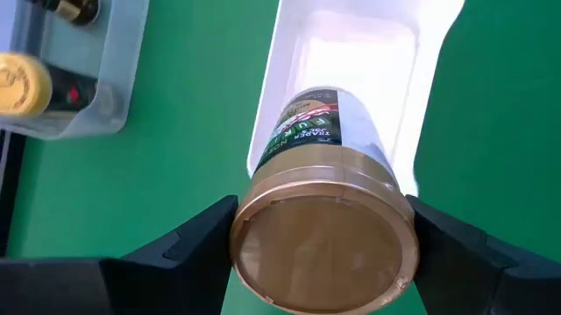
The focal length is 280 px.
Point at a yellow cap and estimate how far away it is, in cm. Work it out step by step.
Location: (26, 87)
Edge pixels: (26, 56), (26, 115)
Apparent size = 115 − 56 = 59 px
Real size ≈ 4.5 cm
Distance from the camera = focal length × real size ÷ apparent size = 280 × 4.5 ÷ 59 = 21.4 cm
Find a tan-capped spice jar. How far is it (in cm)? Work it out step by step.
Location: (324, 248)
Edge pixels: (242, 200), (406, 200)
Apparent size = 406 − 242 = 164 px
Real size ≈ 4.5 cm
Distance from the camera = focal length × real size ÷ apparent size = 280 × 4.5 ÷ 164 = 7.7 cm
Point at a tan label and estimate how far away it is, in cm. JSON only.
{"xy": [71, 14], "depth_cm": 29.7}
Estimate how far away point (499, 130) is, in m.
0.285
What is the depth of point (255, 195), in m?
0.078
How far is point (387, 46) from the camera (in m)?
0.292
